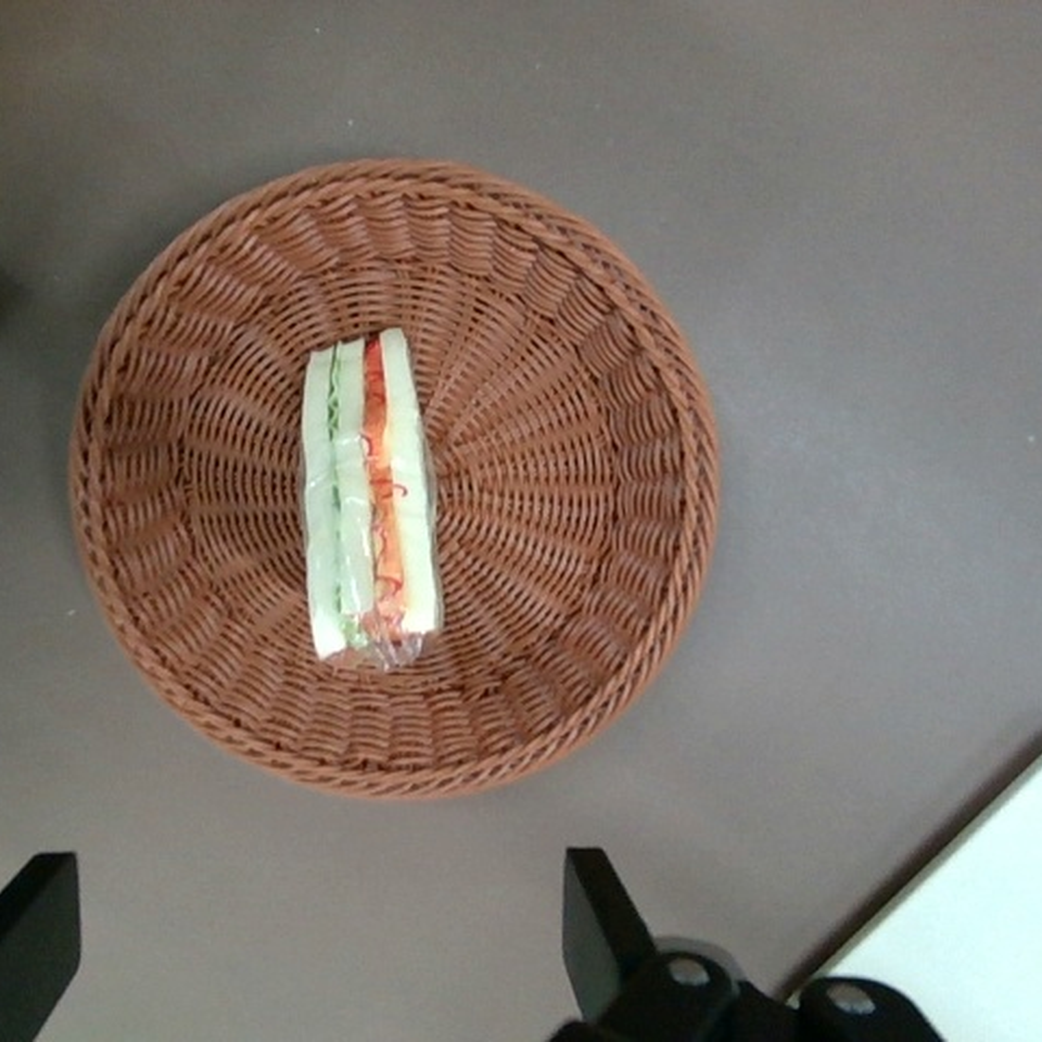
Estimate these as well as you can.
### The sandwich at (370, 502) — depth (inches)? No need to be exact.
approx. 13 in

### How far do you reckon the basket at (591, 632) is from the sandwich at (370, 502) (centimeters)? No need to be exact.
approx. 15 cm

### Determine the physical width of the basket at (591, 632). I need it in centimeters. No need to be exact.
approx. 29 cm

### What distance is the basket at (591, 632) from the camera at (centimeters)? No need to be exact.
approx. 42 cm

